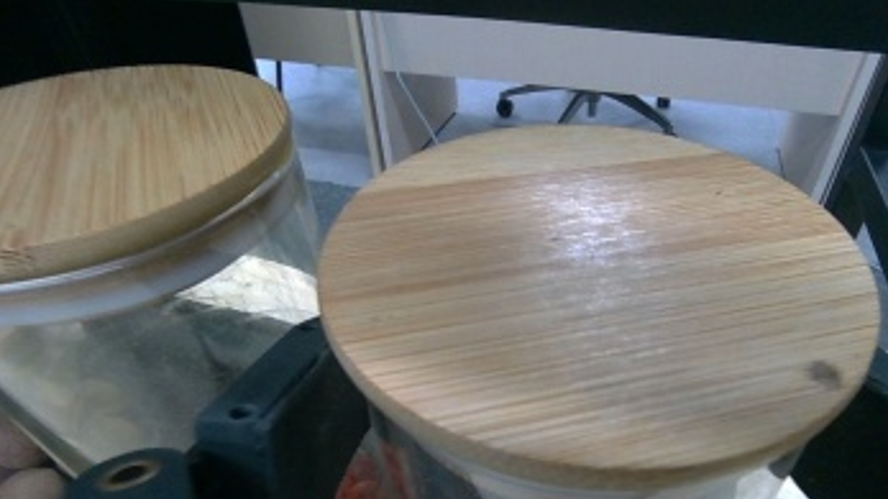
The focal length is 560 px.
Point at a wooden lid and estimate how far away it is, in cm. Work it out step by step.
Position in the image: (600, 298)
Edges: (321, 307), (876, 307)
Size in the image = 876 - 321 = 555 px
Real size ≈ 5.2 cm
Distance = focal length × real size / size in the image = 560 × 5.2 / 555 = 5.2 cm
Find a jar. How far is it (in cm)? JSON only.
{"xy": [144, 239], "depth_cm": 7.7}
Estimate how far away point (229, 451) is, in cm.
6.3
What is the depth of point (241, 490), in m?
0.064
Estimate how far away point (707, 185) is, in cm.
6.9
